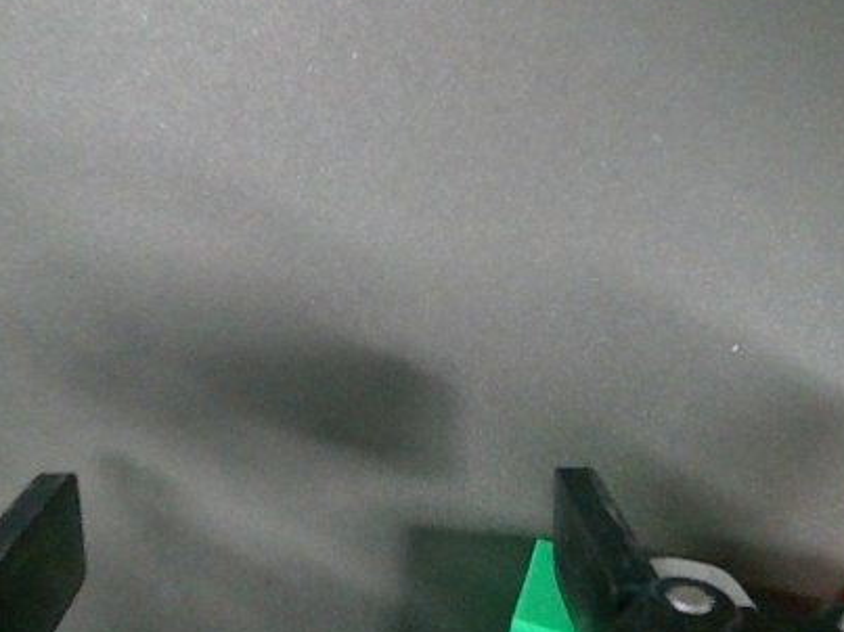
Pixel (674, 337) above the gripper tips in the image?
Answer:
Yes
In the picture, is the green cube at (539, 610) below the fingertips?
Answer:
Yes
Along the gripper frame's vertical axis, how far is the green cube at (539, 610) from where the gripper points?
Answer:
Down 1.3 cm
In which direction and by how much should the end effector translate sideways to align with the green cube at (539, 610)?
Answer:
Right 4.3 cm
